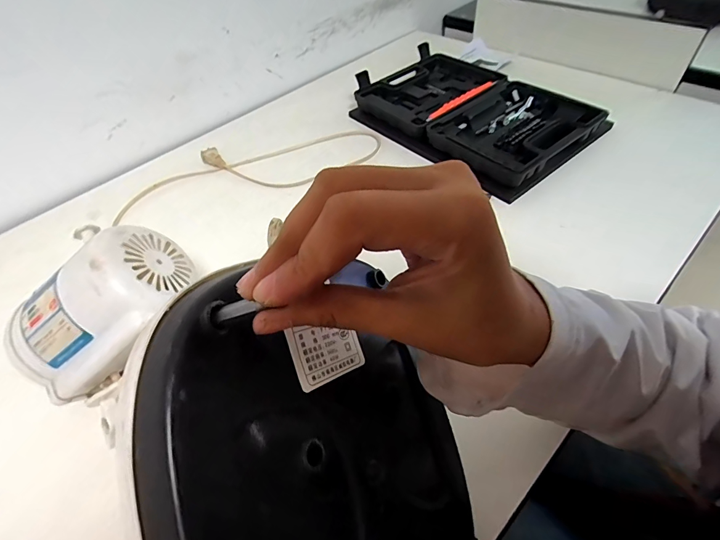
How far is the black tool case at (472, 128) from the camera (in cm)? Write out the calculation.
Opposite edges: (357, 72), (576, 155)
Actual span ≈ 38.1 cm
Span in pixels = √((576 − 357)² + (155 − 72)²) = 234 px
Focal length ≈ 380 px
Distance from the camera = focal length × actual span ÷ span in pixels = 380 × 38.1 ÷ 234 = 61.9 cm
